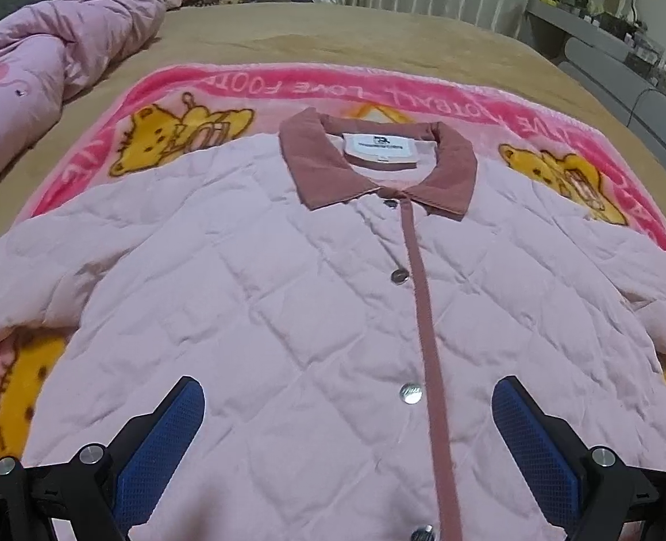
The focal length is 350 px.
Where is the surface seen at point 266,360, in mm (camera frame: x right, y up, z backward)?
(-45, -61, -232)

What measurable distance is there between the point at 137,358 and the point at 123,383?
0.073 feet

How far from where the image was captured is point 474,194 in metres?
0.366

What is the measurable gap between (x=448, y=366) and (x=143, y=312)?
23.2 centimetres

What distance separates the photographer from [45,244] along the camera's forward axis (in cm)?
28.3

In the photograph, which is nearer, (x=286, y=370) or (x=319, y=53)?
(x=286, y=370)

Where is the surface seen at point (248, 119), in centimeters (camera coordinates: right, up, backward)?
(-12.7, 22.7, -48.6)

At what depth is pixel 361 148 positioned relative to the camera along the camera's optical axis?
0.410 m

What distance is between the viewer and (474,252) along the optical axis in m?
0.312

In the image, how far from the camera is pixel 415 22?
1.098 meters

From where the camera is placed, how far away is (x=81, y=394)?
19.3 centimetres

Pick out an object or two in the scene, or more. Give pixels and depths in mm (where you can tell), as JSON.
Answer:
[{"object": "pink quilted jacket", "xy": [288, 321], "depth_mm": 254}, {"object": "dusty-rose collar", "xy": [329, 176], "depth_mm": 355}, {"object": "pink duvet", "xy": [2, 109]}, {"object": "pink cartoon blanket", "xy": [243, 86], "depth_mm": 543}, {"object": "tan bedspread", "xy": [346, 28], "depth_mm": 912}]

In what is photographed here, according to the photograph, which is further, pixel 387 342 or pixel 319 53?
pixel 319 53

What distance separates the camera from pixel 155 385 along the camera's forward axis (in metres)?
0.211

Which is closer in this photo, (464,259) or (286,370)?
(286,370)

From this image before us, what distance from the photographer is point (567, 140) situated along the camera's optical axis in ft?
1.733

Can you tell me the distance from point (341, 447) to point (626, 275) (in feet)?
1.134

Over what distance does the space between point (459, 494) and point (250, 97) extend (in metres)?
0.591
